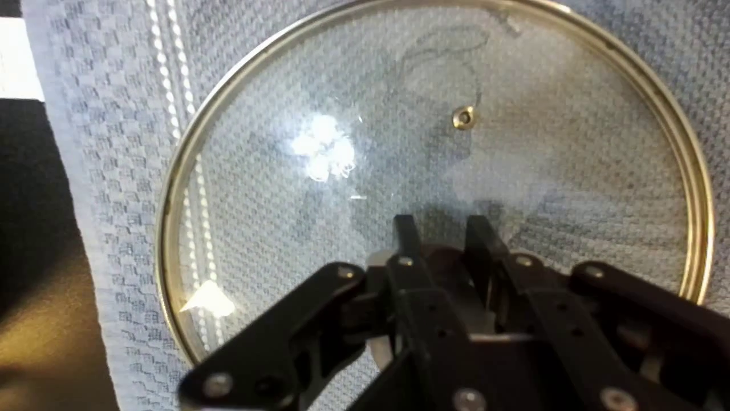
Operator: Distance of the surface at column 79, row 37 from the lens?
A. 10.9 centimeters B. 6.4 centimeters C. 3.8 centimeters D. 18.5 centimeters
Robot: D. 18.5 centimeters
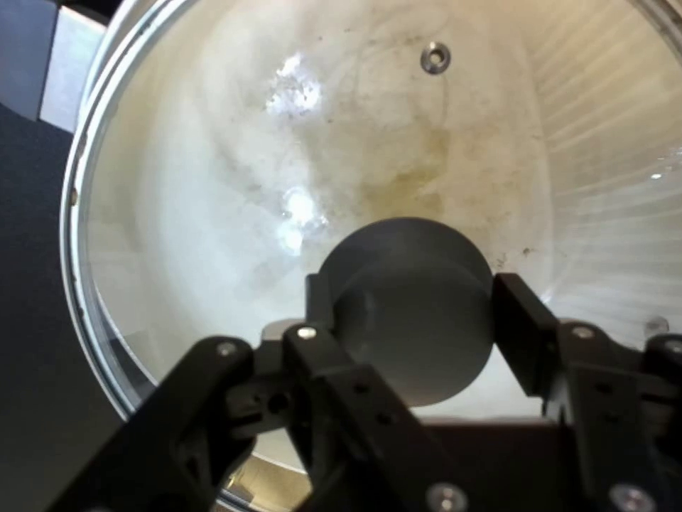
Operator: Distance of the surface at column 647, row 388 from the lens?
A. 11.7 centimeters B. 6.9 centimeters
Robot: A. 11.7 centimeters
